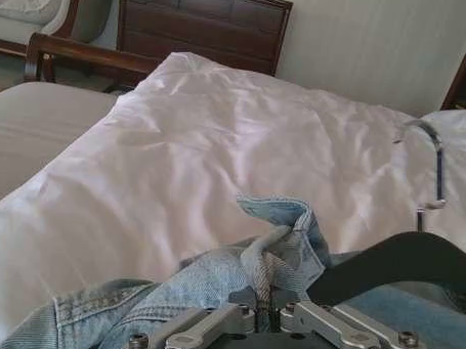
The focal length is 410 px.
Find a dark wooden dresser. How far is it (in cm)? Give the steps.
Position in the image: (173, 11)
Edge pixels: (120, 4), (281, 43)
Span in pixels = sqrt((281 - 120)**2 + (43 - 4)**2) = 166 px
Real span ~ 112.8 cm
Depth = focal length * real span / span in pixels = 410 * 112.8 / 166 = 278.6 cm
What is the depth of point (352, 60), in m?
3.346
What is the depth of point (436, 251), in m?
0.317
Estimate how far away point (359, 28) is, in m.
3.227
